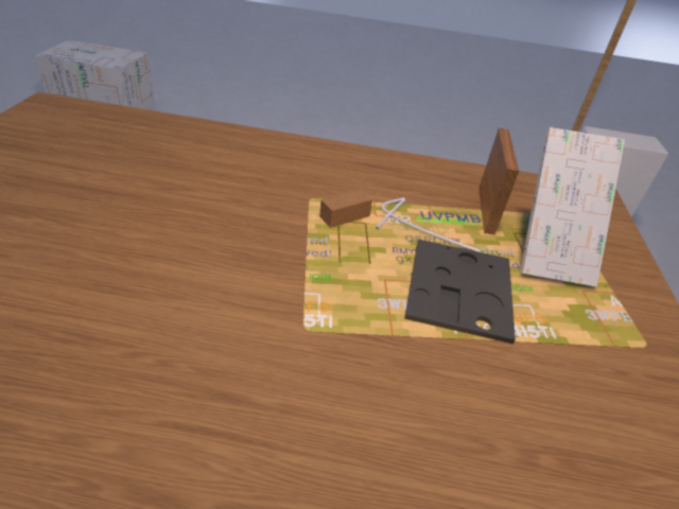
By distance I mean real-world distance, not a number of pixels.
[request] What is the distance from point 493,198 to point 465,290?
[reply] 8.3 in
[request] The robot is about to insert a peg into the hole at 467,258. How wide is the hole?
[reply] 1.3 in
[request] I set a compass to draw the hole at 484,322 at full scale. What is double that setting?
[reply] 1.0 in
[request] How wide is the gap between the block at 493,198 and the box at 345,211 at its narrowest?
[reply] 8.5 in
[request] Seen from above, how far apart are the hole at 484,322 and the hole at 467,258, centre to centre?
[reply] 5.8 in
